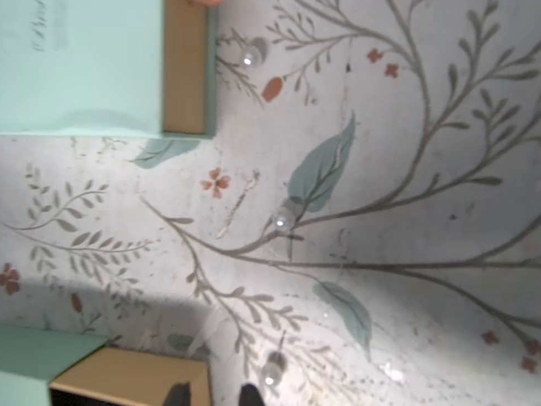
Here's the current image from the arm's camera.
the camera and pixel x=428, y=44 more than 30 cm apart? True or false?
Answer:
false
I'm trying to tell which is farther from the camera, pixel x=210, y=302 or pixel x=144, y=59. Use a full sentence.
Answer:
Ranking pixel x=210, y=302 and pixel x=144, y=59 by depth, the farther comes out as pixel x=210, y=302.
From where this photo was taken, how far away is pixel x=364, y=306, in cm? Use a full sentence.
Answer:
Pixel x=364, y=306 has a depth from the camera of 12.9 cm.
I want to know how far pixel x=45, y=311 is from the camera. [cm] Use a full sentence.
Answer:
From the viewpoint of this photo, pixel x=45, y=311 is 17.6 cm away.
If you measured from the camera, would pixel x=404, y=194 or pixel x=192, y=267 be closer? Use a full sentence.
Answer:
Of the two, pixel x=404, y=194 and pixel x=192, y=267, the one nearest the camera is pixel x=404, y=194.
